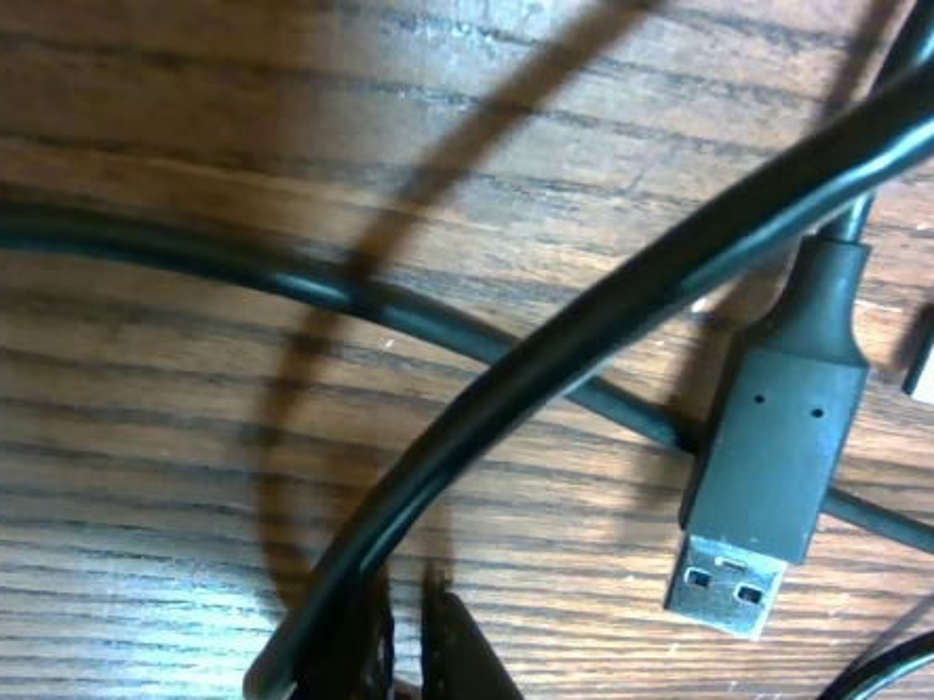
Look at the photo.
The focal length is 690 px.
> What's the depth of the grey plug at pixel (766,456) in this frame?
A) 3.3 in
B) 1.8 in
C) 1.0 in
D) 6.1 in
A
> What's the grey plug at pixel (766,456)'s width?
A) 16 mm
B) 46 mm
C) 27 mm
A
